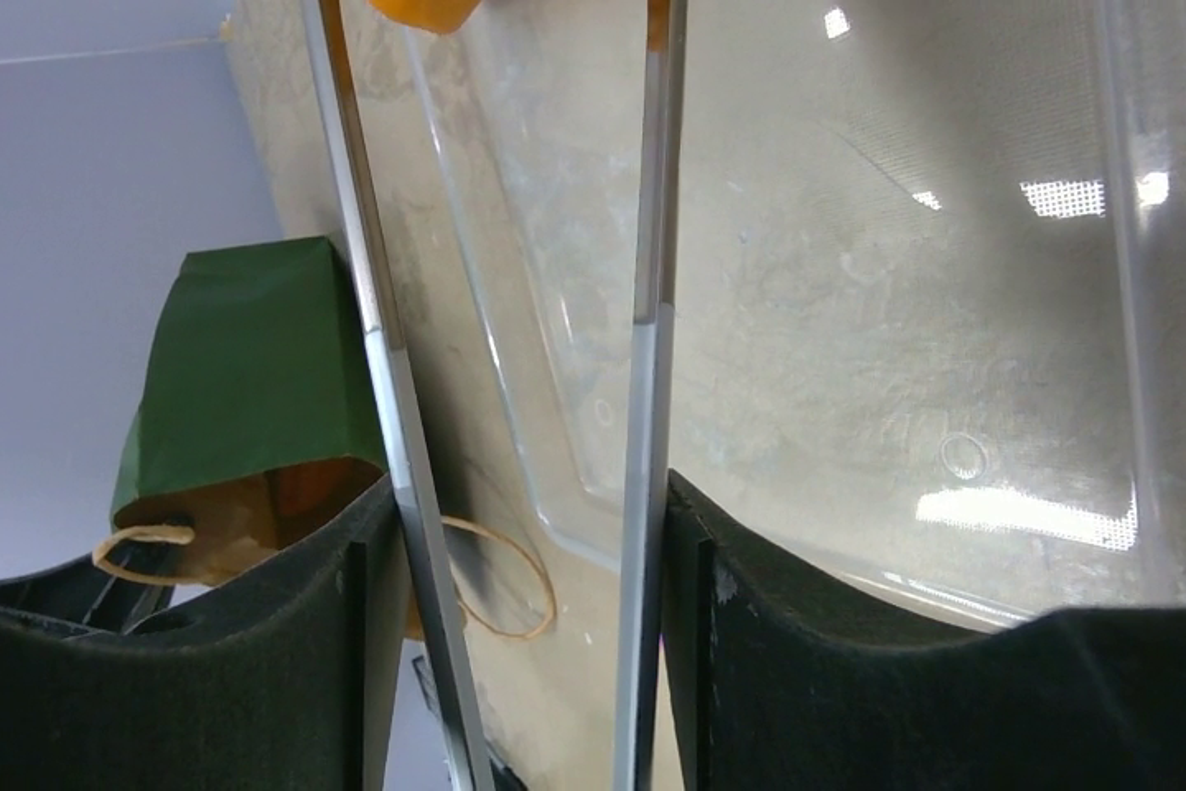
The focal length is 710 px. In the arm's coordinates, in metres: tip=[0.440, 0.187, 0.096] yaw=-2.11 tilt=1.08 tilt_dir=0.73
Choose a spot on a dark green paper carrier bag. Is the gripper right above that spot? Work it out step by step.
Dark green paper carrier bag: at (252, 457)
Going straight down, the gripper lands at: (809, 376)
Gap right in the picture ≈ -0.234 m
Gap up in the picture ≈ -0.147 m
Picture right, in the arm's axes = (cos(yaw), sin(yaw)) = (cos(-2.11), sin(-2.11)) = (-0.513, -0.858)
Picture up, in the arm's axes = (-sin(yaw), cos(yaw)) = (0.858, -0.513)
Move = gap right * picture right + gap up * picture up = -0.234 * (-0.513, -0.858) + (-0.147) * (0.858, -0.513) = (-0.006, 0.276) m
Target = tip + move = (0.440, 0.187) + (-0.006, 0.276) = (0.434, 0.463) m
Distance to move = sqrt((-0.006)^2 + 0.276^2) = 0.276 m
Lined up (within 0.02 m)? 0.276 >= 0.02, so no
